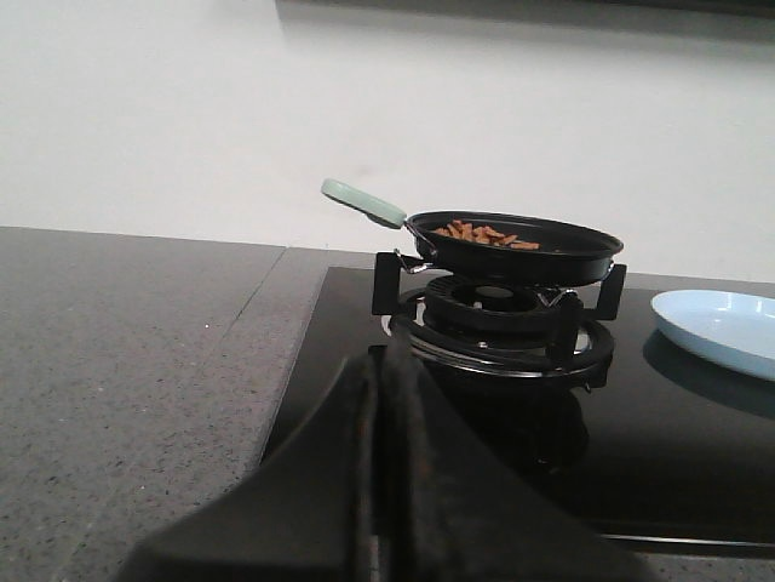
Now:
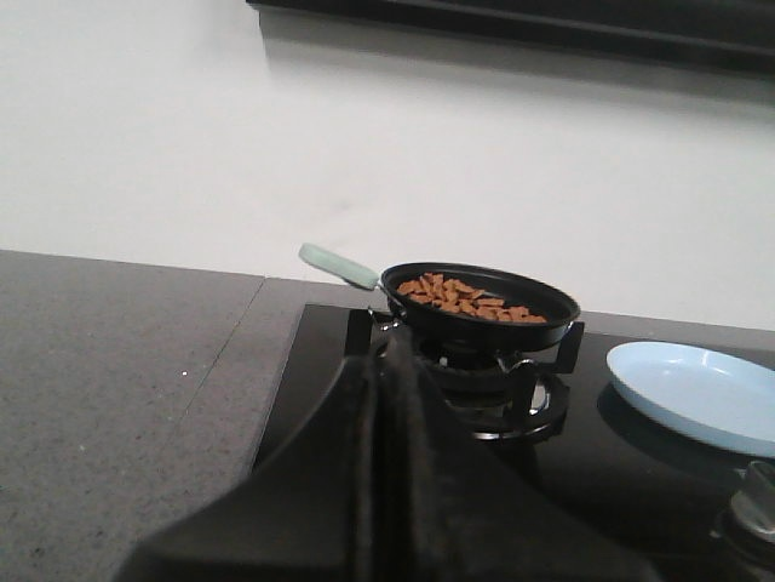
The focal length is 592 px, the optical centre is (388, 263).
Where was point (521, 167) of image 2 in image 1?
[548, 122]
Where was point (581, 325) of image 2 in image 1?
[623, 269]
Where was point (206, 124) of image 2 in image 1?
[222, 89]
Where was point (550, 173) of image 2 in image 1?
[579, 127]
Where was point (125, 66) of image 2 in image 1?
[138, 32]
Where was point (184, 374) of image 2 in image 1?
[207, 326]
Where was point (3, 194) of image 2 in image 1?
[19, 170]
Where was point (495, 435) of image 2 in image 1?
[539, 374]
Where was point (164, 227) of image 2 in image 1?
[182, 198]
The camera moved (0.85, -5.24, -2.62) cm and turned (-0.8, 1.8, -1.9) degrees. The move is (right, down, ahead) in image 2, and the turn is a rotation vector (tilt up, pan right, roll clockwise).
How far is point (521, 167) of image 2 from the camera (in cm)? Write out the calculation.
Same point in image 1: (548, 122)
Lens distortion: small
Corrected for the turn = (548, 122) rotated by (0.8, -1.8, 1.9) degrees = (533, 119)
Disparity in y = 119 - 167 = -48 px
Pixels from centre = 119 - 263 = -144 px
Depth = (focal length * move down - pixels from centre * move ahead) / disparity = (592 * (-5.24) - (-144) * (-2.62)) / (-48) = (-3102.08 - 377.28) / (-48) = -3479.36 / (-48) = 72.5 cm
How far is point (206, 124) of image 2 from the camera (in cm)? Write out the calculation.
Same point in image 1: (222, 89)
Lens distortion: small
Corrected for the turn = (222, 89) rotated by (0.8, -1.8, 1.9) degrees = (207, 73)
Disparity in y = 73 - 124 = -51 px
Pixels from centre = 73 - 263 = -190 px
Depth = (focal length * move down - pixels from centre * move ahead) / disparity = (592 * (-5.24) - (-190) * (-2.62)) / (-51) = (-3102.08 - 497.8) / (-51) = -3599.88 / (-51) = 70.6 cm
